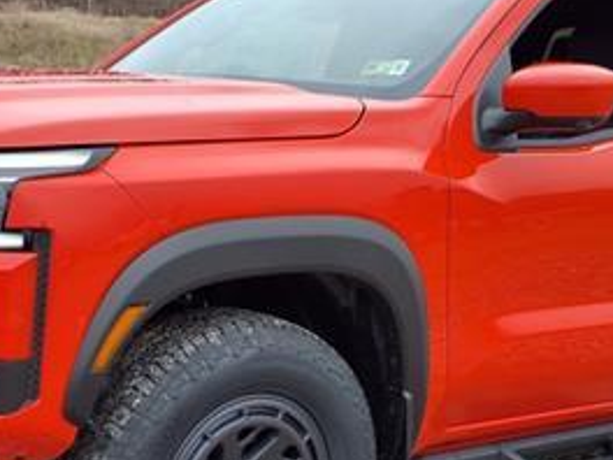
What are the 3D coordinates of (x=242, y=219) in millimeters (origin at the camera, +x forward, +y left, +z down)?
(2919, 152, -23)

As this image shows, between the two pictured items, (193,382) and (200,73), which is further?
(200,73)

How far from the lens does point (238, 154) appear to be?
116 inches

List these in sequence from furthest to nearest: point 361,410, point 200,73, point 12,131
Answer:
point 200,73
point 361,410
point 12,131

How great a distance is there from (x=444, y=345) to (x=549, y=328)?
0.41m

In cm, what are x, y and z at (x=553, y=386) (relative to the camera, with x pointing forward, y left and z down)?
(365, -75, 48)

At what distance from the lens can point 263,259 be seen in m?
2.96

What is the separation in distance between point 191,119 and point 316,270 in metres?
0.50

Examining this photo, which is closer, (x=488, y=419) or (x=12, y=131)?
(x=12, y=131)

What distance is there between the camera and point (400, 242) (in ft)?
10.4

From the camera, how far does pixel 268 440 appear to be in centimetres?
308

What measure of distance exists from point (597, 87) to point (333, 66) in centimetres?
81

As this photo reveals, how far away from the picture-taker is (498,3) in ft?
11.6

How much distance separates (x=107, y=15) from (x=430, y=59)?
58.3 meters

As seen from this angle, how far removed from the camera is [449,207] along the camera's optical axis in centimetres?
329

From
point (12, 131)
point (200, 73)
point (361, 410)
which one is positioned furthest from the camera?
point (200, 73)

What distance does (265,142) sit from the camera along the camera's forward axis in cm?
302

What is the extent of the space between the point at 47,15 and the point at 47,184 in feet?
159

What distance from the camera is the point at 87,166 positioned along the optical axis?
2.70 metres

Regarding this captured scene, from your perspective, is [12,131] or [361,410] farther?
[361,410]

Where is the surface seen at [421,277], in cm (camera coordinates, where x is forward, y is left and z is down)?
(324, -31, 13)

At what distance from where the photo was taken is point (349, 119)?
3.16m

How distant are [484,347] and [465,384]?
118mm
